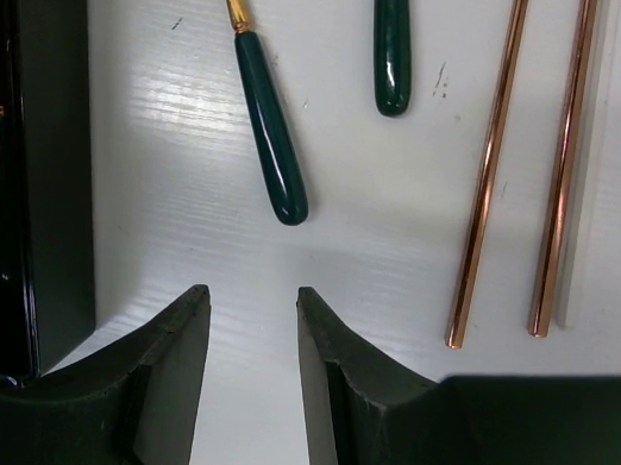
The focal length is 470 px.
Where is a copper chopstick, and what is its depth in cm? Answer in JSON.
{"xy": [549, 264], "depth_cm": 20.0}
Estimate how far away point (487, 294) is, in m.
0.21
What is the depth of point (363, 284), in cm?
21.8
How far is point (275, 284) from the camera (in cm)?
22.3
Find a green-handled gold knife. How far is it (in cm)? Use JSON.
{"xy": [284, 181], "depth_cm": 20.0}
